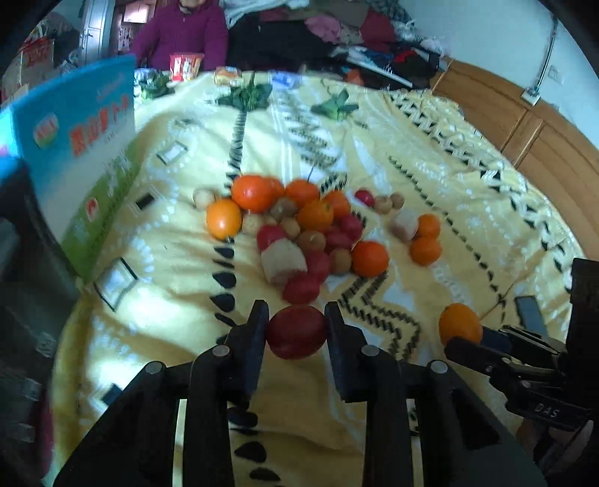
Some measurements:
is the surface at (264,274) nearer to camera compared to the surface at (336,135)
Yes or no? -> yes
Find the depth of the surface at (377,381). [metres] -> 0.061 m
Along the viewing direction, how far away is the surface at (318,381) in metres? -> 0.135 m
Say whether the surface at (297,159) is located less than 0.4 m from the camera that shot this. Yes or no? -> yes
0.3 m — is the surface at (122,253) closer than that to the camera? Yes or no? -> yes
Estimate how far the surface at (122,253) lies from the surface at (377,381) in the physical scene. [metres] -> 0.194 m
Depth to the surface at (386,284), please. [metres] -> 0.209 m
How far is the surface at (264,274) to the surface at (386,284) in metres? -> 0.115 m
